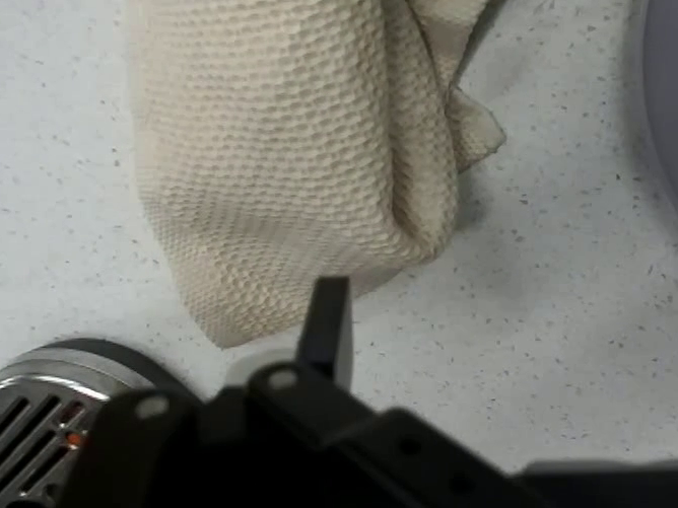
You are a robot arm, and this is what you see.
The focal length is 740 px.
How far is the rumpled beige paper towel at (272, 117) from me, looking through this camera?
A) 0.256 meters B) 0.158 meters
A)
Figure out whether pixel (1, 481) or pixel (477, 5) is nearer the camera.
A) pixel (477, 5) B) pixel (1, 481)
A)
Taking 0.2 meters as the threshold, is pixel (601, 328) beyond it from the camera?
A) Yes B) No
A)
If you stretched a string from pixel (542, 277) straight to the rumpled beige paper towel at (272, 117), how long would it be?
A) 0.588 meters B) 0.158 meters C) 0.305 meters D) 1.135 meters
B)
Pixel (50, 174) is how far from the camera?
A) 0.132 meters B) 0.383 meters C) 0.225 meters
B)
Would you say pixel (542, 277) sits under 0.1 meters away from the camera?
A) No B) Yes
A)
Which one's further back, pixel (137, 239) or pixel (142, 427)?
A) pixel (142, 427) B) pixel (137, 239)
B)
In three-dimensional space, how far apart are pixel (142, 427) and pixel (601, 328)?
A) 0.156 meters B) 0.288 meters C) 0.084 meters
B)
